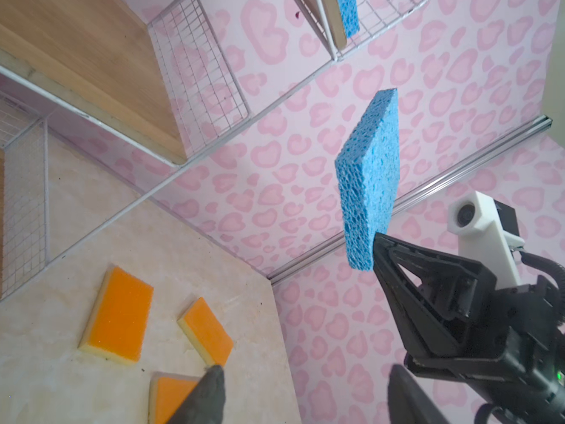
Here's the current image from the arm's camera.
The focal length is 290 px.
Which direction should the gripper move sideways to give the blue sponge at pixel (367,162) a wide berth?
Left
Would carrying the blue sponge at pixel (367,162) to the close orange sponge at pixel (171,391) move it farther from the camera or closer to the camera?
Farther
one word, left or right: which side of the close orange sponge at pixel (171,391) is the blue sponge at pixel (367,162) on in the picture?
Right
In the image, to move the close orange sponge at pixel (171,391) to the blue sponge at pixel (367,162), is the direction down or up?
Up
